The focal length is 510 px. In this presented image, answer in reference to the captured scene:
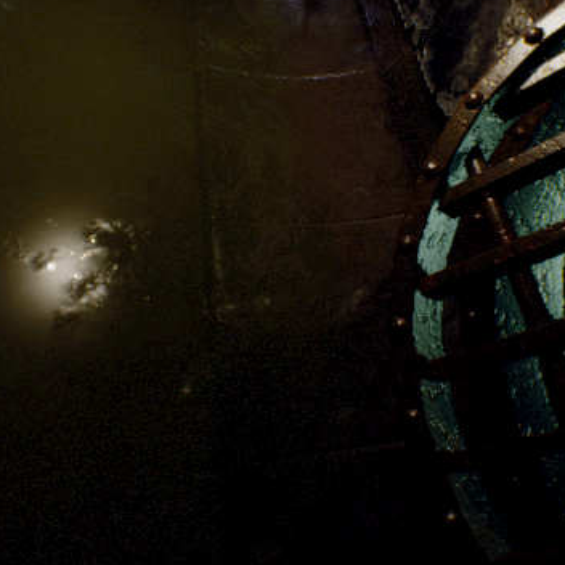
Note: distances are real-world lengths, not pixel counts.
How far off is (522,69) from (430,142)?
1.40 meters

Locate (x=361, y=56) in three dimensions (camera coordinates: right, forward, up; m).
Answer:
(0.61, 3.68, 1.73)

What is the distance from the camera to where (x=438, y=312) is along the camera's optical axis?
6.95ft

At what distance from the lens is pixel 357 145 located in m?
3.40

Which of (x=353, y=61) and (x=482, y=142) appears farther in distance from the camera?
(x=353, y=61)

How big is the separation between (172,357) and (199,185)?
106cm

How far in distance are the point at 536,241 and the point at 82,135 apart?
8.09 feet

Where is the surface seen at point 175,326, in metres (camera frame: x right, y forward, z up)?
(-0.54, 2.74, -0.20)

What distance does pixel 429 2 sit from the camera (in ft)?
11.1

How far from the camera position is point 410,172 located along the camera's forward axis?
3.29 metres

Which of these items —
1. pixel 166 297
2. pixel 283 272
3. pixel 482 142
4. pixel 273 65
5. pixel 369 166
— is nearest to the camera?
pixel 482 142

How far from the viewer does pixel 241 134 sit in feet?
10.7

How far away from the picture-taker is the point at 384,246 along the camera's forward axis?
3.12 meters

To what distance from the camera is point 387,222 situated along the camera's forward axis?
3173 millimetres

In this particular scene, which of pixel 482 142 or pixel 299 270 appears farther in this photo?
pixel 299 270

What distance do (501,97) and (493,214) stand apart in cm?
47

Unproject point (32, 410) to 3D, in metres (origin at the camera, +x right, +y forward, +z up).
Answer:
(-1.05, 2.34, -0.51)

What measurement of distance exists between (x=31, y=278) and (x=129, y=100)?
4.31 feet

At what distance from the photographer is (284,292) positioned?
2917 millimetres

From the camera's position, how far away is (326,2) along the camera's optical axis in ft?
12.9

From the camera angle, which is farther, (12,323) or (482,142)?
(12,323)

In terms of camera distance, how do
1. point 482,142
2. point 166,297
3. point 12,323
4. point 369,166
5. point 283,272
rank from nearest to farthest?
point 482,142
point 12,323
point 166,297
point 283,272
point 369,166

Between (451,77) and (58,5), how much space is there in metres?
2.67
